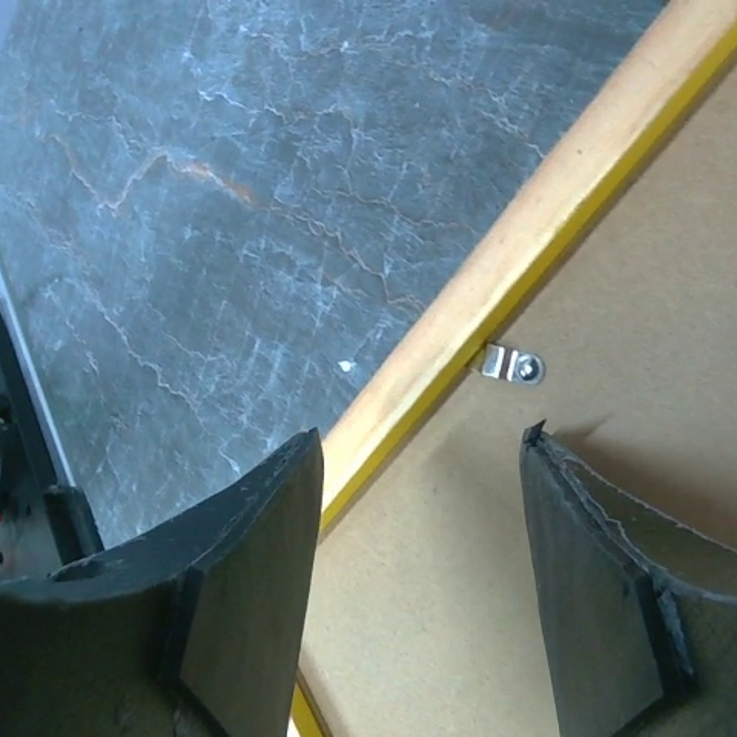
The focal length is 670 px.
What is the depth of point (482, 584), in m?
0.161
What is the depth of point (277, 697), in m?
0.103
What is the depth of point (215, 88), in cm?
26.4
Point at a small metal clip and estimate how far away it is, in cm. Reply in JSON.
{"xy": [512, 364], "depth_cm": 16.0}
